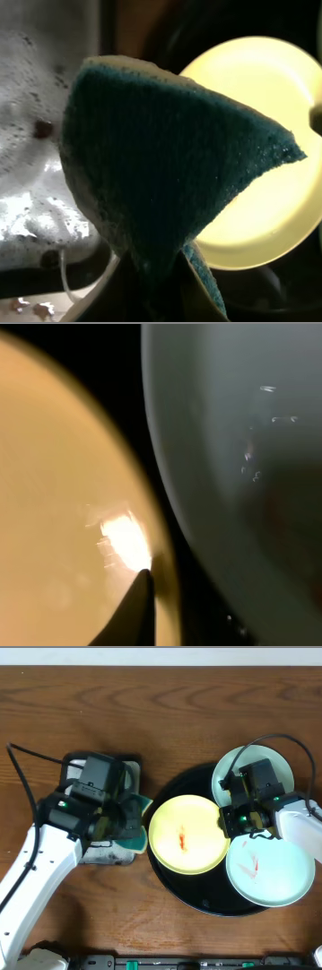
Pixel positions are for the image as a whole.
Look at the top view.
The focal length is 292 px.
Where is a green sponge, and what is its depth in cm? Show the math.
Location: (160, 152)
Opposite edges: (121, 257), (205, 88)
Apparent size = √((205 − 121)² + (257 − 88)²) = 189 px
True size ≈ 5.6 cm
Depth = focal length × true size / apparent size = 292 × 5.6 / 189 = 8.7 cm
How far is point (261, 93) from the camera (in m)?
0.235
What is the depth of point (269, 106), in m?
0.239
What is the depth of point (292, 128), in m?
0.249
